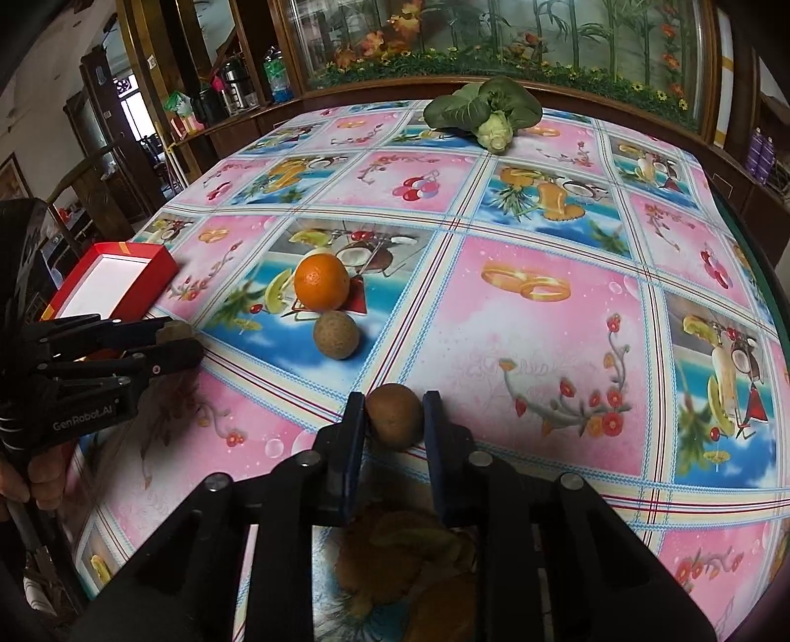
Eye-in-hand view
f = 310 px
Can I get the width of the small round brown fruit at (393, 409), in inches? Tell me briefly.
For the small round brown fruit at (393, 409), the width is 0.8 in.
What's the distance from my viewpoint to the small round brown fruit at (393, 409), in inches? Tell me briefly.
The small round brown fruit at (393, 409) sits 4.1 in from the camera.
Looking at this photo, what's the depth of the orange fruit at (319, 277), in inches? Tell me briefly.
The orange fruit at (319, 277) lies at roughly 5.9 in from the camera.
